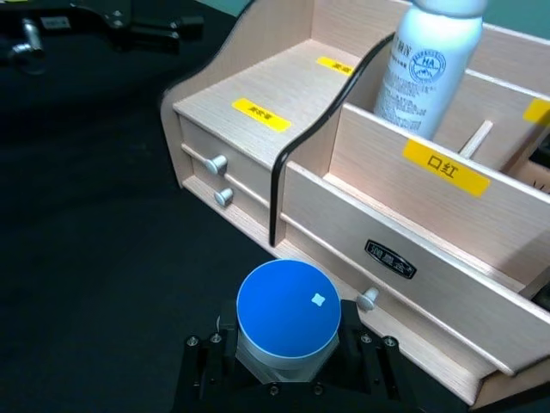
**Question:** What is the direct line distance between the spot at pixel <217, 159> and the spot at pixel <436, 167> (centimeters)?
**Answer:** 14.5 cm.

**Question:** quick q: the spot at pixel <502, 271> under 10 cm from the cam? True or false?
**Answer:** False.

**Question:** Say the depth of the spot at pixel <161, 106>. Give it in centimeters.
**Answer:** 24.8 cm.

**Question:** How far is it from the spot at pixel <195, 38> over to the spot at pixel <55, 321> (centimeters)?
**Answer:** 24.6 cm.

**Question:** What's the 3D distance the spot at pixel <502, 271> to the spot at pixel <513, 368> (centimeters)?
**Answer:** 5.9 cm.

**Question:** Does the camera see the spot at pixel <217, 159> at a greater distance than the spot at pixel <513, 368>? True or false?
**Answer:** True.

